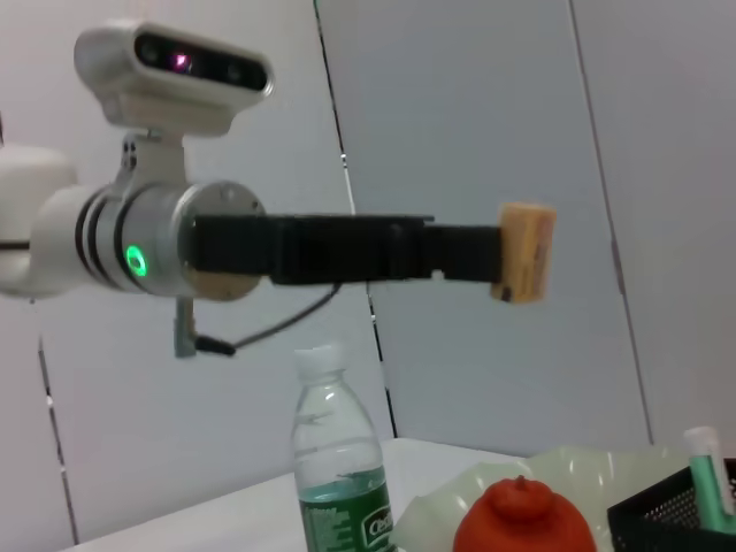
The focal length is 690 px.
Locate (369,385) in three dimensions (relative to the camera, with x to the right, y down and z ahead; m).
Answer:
(-0.008, 0.147, 0.946)

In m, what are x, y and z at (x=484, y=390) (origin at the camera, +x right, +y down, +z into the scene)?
(0.123, 0.127, 0.786)

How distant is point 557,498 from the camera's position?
443mm

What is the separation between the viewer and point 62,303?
30.35 inches

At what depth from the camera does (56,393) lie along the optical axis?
759 mm

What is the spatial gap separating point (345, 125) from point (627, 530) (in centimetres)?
76.5

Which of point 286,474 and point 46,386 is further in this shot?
point 286,474

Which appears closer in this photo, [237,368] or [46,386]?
[46,386]

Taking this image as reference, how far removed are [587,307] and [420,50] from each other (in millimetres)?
357

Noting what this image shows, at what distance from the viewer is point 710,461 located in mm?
306

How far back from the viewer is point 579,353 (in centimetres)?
66.7

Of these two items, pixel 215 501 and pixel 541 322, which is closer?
pixel 541 322

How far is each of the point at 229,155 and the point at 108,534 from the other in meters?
0.462

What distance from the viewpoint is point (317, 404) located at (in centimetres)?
45.8

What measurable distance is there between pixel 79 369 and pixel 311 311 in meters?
0.283

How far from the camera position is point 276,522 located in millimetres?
687

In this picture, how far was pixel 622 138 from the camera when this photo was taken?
0.595m

